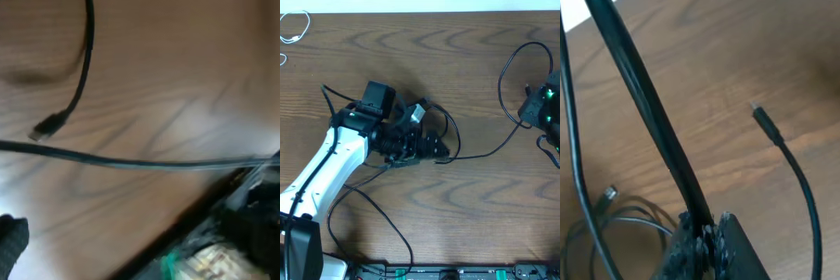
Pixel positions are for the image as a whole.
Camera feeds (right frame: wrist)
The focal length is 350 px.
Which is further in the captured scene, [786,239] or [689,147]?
[689,147]

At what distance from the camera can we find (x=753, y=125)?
409 millimetres

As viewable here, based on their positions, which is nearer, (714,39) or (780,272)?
(780,272)

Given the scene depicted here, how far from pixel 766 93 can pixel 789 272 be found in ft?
0.635

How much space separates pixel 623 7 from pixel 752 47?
0.233 meters

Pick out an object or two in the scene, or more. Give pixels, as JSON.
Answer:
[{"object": "looped black cable", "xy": [621, 49]}]

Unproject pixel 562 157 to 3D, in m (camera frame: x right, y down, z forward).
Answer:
(-0.199, 0.025, 0.511)

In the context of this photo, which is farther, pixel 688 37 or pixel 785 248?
pixel 688 37

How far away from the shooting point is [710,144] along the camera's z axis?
42.5 cm

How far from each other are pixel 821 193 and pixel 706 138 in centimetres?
14.6

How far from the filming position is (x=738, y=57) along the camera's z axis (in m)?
0.439

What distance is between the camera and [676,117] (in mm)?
453

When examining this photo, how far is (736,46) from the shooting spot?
1.457ft

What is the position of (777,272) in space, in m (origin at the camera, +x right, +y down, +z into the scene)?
(0.078, 0.133, 0.361)

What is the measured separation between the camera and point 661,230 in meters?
0.419

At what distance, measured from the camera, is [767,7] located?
0.440 meters

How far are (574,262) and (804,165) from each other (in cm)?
31.2

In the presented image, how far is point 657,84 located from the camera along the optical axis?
1.571ft
